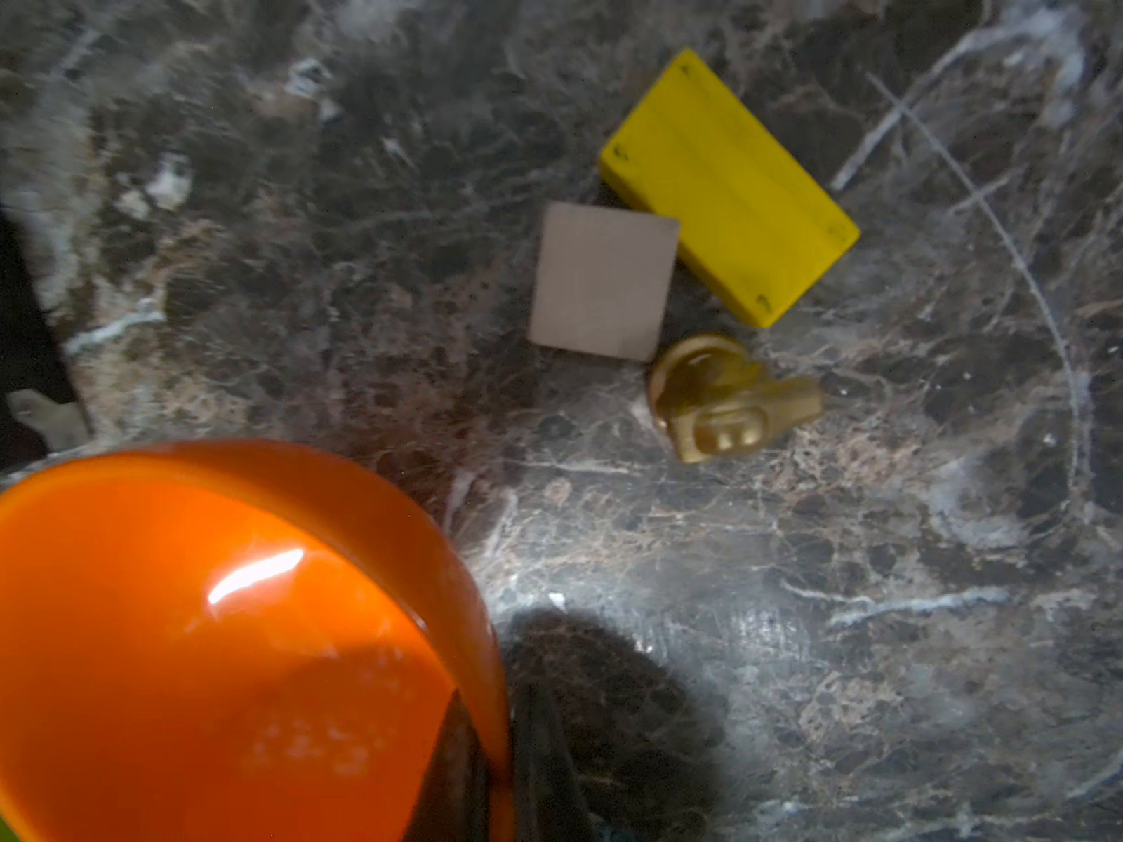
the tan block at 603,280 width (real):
0.030 metres.
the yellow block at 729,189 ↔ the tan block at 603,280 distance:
0.039 metres.
